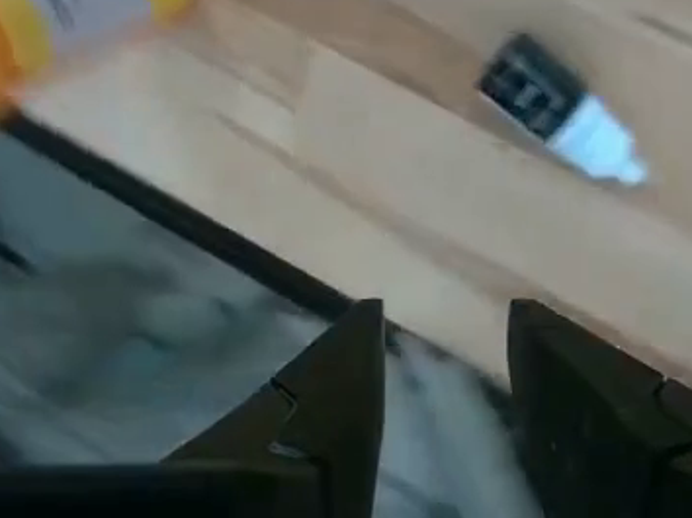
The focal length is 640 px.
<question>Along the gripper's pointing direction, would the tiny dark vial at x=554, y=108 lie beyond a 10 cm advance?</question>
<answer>No.</answer>
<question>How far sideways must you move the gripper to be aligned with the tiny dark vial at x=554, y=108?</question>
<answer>Right: 2.8 cm.</answer>
